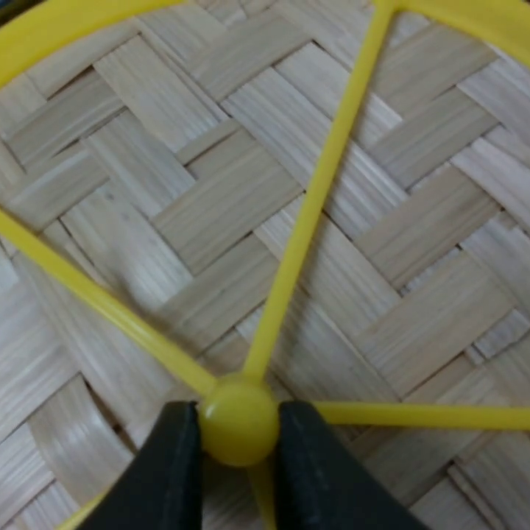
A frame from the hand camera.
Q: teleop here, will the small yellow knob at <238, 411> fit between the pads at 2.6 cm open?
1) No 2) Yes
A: 2)
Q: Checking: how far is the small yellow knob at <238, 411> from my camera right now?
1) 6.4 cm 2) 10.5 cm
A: 2)
